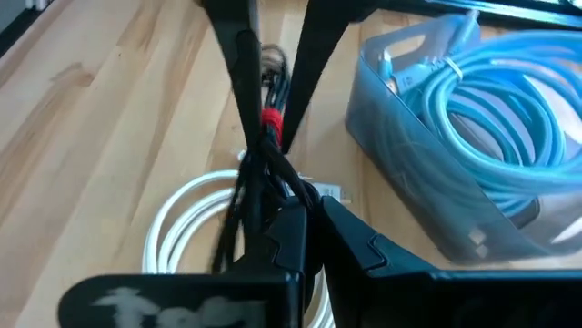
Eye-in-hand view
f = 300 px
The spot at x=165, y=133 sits two hundred seventy-three millimetres from the camera.
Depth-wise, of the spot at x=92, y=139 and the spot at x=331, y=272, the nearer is the spot at x=331, y=272.
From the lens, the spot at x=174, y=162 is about two hundred fifty-eight millimetres away.
